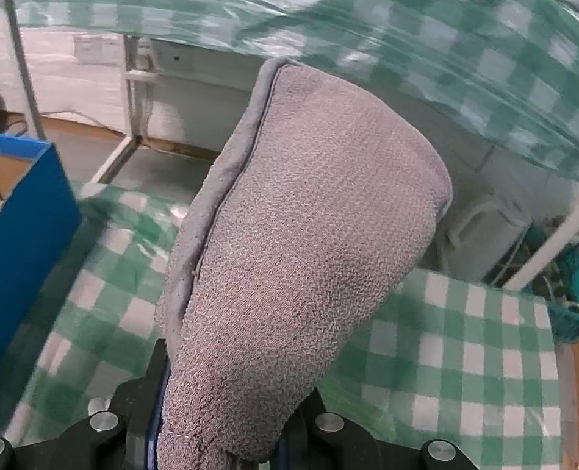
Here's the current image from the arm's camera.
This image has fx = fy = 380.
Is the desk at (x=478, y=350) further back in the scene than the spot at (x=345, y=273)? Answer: yes
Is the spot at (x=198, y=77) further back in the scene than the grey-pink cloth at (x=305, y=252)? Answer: yes
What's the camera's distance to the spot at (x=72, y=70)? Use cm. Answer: 83.8 cm
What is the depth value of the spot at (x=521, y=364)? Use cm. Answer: 37.3 cm
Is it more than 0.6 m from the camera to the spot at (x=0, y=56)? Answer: yes
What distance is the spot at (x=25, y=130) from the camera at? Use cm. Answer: 95.6 cm
